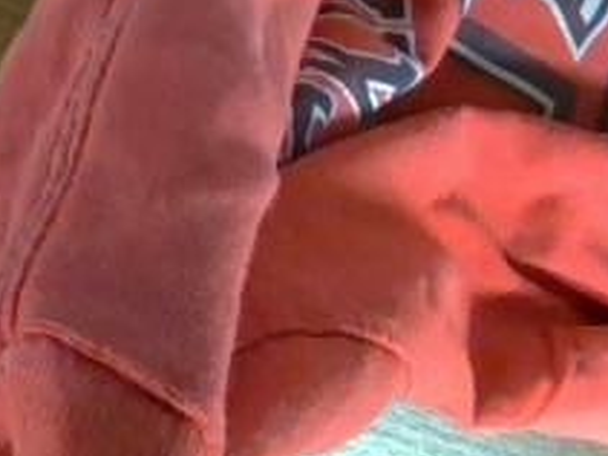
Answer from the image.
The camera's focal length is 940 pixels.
Camera-to-spot at pixel 566,246 range (centimetres)?

27.6cm.

Need to know if the spot at pixel 471,451 is further from the camera than the spot at pixel 551,4.

Yes.

Would the spot at pixel 525,284 be more than 37cm from the camera in this shot?

No.

For the log: distance between the spot at pixel 551,4 and the spot at pixel 525,284 (centimetres)?

7.6cm.

